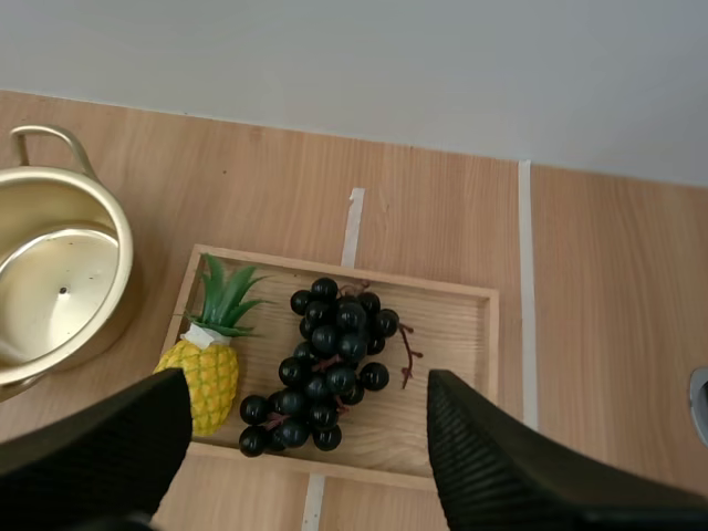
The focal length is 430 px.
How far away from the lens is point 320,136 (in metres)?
0.434

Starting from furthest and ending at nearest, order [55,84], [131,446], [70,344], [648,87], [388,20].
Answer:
[55,84], [648,87], [388,20], [70,344], [131,446]

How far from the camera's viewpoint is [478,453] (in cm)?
7.9

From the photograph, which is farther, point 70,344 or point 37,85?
point 37,85

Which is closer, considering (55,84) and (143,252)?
(143,252)

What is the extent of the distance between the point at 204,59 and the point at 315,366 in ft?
0.900

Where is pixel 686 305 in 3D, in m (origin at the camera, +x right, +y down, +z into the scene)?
(0.300, 0.033, 0.387)

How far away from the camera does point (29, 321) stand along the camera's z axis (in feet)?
1.150

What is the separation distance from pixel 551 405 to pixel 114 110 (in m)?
0.499

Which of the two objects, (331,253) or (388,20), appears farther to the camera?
(331,253)

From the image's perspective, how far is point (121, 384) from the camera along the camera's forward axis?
0.343 meters

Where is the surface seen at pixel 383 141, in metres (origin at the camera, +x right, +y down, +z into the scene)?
(0.027, -0.130, 0.433)

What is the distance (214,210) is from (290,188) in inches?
2.92

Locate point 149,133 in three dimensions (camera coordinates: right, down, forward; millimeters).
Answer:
(-207, -137, 427)

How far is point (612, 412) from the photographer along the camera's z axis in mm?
351

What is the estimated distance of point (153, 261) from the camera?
0.379m

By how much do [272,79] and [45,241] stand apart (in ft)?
0.801

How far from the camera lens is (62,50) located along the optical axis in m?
0.375

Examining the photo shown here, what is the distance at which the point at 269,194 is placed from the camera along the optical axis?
0.408m

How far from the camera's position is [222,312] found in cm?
31.3

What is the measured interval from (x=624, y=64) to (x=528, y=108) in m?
0.074

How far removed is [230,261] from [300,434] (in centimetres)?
15.6

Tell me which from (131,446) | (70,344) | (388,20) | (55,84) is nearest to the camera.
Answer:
(131,446)
